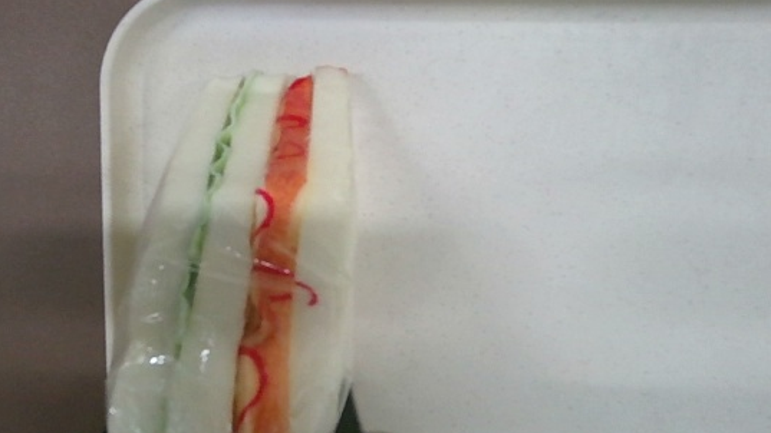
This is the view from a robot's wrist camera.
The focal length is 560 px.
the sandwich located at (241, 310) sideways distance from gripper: left 0.004 m
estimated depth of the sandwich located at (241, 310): 0.114 m
